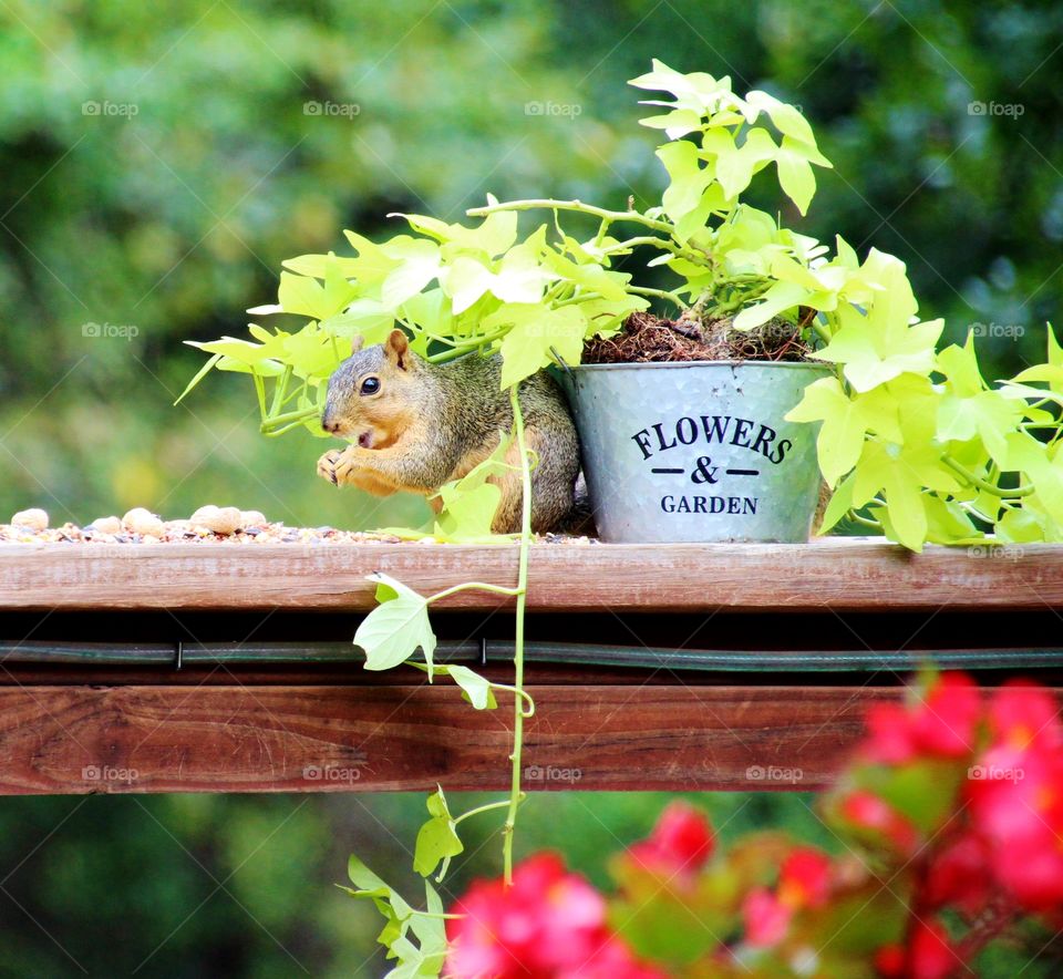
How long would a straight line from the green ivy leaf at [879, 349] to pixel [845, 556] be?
about 0.13 m

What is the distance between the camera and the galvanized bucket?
about 1.30 m

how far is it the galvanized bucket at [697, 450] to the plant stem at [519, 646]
about 0.20 m

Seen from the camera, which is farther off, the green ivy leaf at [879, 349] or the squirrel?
the squirrel

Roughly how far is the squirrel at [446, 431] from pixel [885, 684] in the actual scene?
about 0.41 m

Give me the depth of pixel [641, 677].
about 1.22 m

